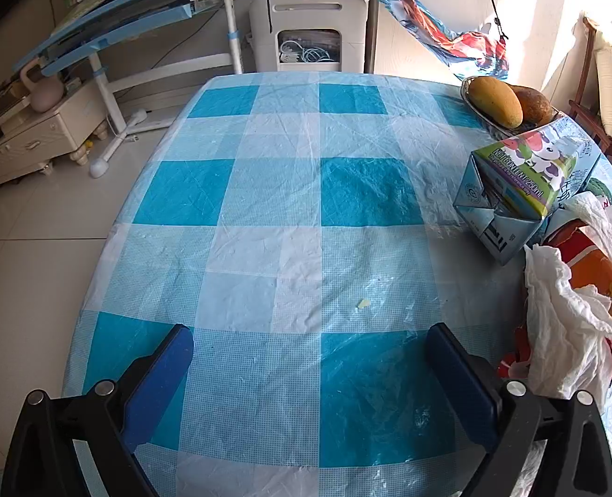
Could you estimate how far the spot at (383, 149) is from the camera?
Answer:
7.2 inches from the camera.
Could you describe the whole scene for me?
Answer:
A table with a shiny blue and white checked cover fills most of the view, mostly clear except for a tiny crumb and a cluster of things on the right, including a bowl of yellowish fruit, a colorful carton and white tissue. Two dark gripper fingers reach in from the bottom. Behind the table are a tiled floor, a pale cabinet, a white-legged stand and some patterned cloth in bright light.
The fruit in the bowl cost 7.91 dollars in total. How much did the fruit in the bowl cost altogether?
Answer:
The fruit cost 7.91 dollars in total.
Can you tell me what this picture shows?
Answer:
An open two-fingered gripper is over a table with a blue and white checked cover, with a carton, a bowl of fruit and crumpled white tissue along the right side.
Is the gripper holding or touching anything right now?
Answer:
No, nothing
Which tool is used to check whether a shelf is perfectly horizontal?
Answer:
A spirit level
What is the distance between the camera and the small yellow crumb at (363, 303)?
Answer:
About 4.8 inches from the camera.
